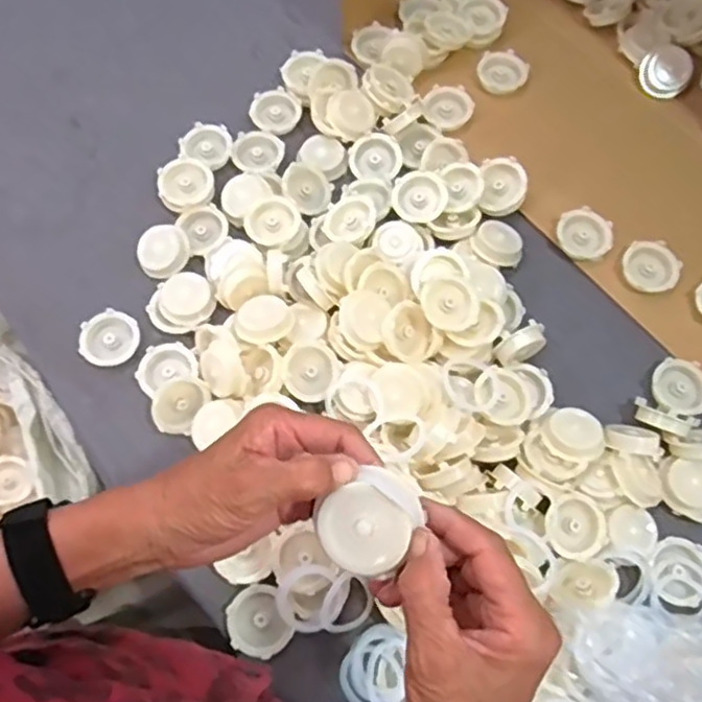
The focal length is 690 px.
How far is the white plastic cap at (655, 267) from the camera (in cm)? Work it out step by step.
Endpoints: (621, 264), (682, 264)
Physical size ~ 6.6 cm
Size in pixels = 682 - 621 = 61 px
Distance from the camera = focal length * physical size / size in pixels = 690 * 6.6 / 61 = 74.7 cm
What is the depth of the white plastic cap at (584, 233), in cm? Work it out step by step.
Endpoints: (555, 233), (613, 233)
Physical size ~ 6.2 cm
Size in pixels = 613 - 555 = 58 px
Distance from the camera = focal length * physical size / size in pixels = 690 * 6.2 / 58 = 73.8 cm
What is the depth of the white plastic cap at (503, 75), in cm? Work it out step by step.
Endpoints: (476, 72), (529, 72)
Physical size ~ 6.3 cm
Size in pixels = 529 - 476 = 53 px
Distance from the camera = focal length * physical size / size in pixels = 690 * 6.3 / 53 = 82.0 cm
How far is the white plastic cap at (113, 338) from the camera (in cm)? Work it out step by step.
Endpoints: (78, 338), (141, 338)
Physical size ~ 6.4 cm
Size in pixels = 141 - 78 = 63 px
Distance from the camera = focal length * physical size / size in pixels = 690 * 6.4 / 63 = 70.1 cm
